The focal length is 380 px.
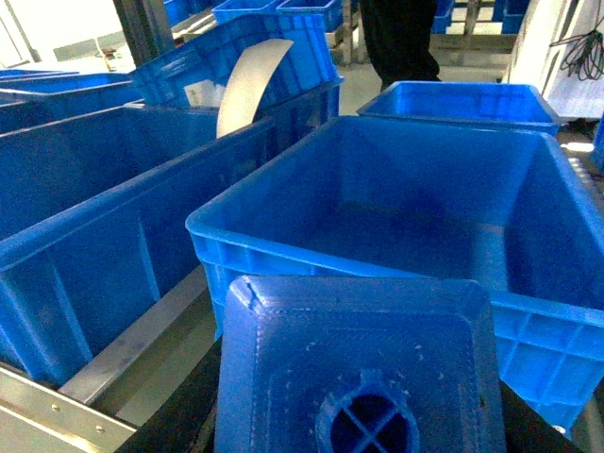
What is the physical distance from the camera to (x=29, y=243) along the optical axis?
297mm

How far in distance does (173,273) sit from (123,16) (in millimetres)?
799

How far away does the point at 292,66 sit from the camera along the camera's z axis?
80.3cm

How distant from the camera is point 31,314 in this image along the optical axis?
0.325 metres

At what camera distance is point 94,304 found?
0.379m

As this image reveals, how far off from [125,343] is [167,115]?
19.33 inches

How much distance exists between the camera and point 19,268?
0.991ft

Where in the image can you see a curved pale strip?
(247, 85)

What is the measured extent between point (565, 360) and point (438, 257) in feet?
1.075

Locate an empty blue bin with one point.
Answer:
[284, 237]

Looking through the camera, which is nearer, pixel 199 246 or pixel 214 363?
pixel 214 363

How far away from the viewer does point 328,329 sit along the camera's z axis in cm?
6.1

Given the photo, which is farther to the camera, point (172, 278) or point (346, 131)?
point (346, 131)

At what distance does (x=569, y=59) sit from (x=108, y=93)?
4.364 ft

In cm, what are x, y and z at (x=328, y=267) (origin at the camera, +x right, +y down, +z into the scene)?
(1.3, 2.1, 25.8)

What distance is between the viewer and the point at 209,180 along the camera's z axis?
51.9cm

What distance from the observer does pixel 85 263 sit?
0.358 metres

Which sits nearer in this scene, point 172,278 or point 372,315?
point 372,315

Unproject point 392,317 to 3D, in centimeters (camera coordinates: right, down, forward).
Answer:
(1.3, 1.3, 6.1)
